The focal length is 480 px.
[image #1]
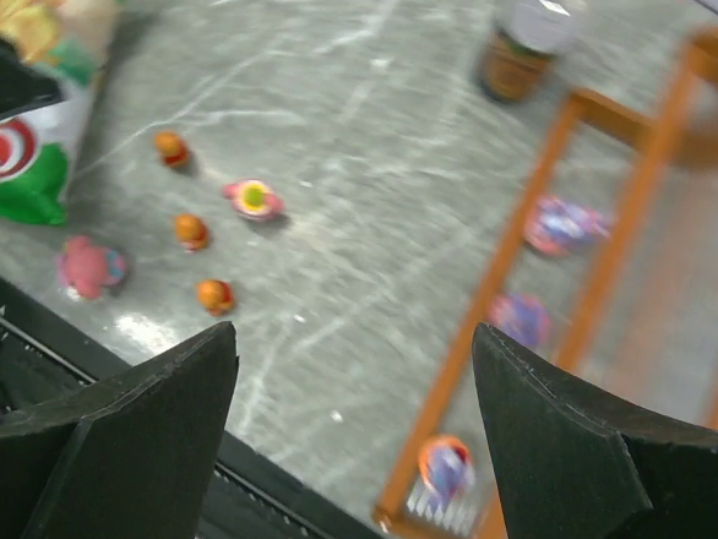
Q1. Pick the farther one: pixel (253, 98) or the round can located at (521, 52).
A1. That would be pixel (253, 98).

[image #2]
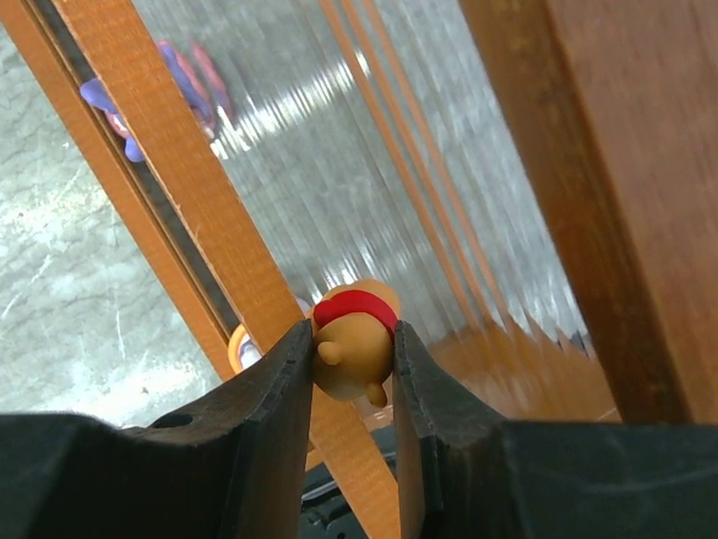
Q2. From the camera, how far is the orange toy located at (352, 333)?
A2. Maybe 13.6 centimetres.

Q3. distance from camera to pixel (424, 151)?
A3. I'd say 33.4 centimetres.

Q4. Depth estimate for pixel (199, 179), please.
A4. Its depth is about 15.8 centimetres.

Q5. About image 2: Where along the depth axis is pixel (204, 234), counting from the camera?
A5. Its depth is about 16.0 centimetres.

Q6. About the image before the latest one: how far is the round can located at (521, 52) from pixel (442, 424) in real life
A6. About 36.8 centimetres.

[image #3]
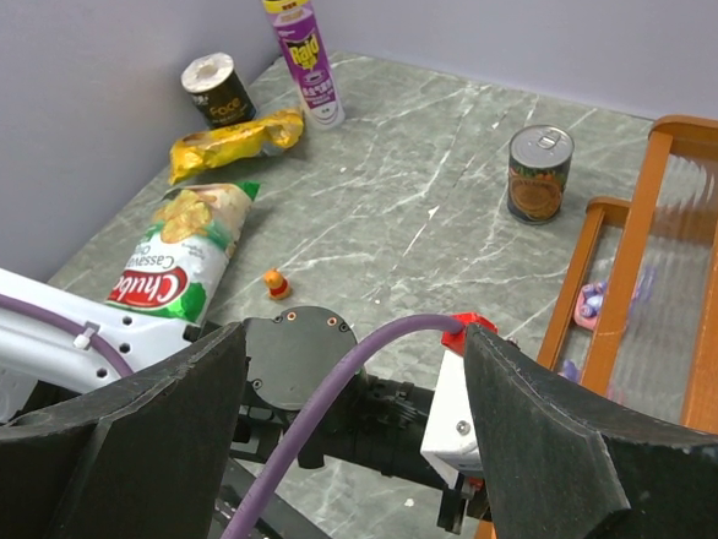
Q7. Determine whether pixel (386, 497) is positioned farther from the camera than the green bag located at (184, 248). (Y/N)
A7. N

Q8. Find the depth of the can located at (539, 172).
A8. Roughly 56.2 centimetres from the viewpoint.

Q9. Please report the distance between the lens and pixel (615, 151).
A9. About 68.0 centimetres.

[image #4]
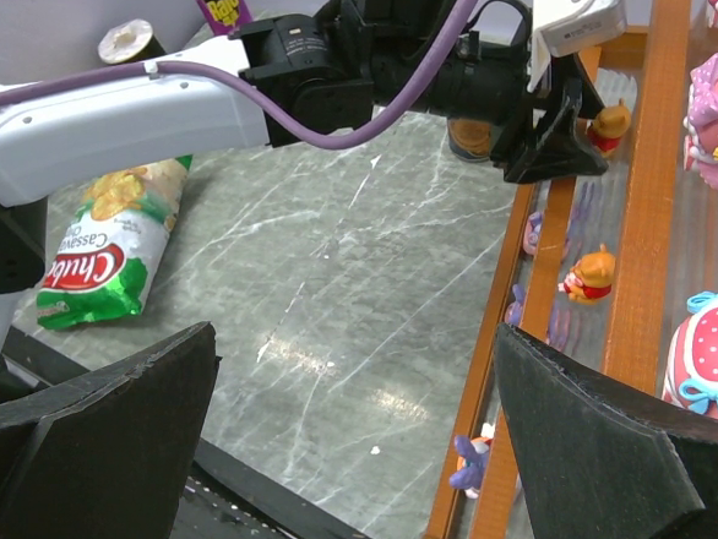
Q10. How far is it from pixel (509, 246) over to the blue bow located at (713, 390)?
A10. I'd say 40.4 centimetres.

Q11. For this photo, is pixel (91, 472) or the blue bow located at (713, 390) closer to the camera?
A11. Pixel (91, 472) is in front.

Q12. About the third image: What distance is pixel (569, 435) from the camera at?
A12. About 6.7 centimetres from the camera.

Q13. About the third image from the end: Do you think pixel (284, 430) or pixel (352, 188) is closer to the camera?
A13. Going with pixel (284, 430).

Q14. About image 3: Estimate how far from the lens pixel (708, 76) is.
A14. Maybe 61.6 centimetres.

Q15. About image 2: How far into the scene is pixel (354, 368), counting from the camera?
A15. 13.3 centimetres, roughly.

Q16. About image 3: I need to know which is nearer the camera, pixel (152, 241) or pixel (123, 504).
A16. Pixel (123, 504) is nearer the lens.

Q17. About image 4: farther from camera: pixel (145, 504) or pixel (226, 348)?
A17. Farther: pixel (226, 348)

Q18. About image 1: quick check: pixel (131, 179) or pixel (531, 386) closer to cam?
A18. Pixel (531, 386), it seems.

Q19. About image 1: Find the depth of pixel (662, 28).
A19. About 55.6 centimetres from the camera.

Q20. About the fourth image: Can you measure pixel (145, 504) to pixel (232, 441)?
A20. It's about 45.1 centimetres.

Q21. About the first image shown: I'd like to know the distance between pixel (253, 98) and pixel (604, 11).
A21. They're about 42.0 centimetres apart.

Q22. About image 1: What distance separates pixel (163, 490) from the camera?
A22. Close to 9.8 centimetres.

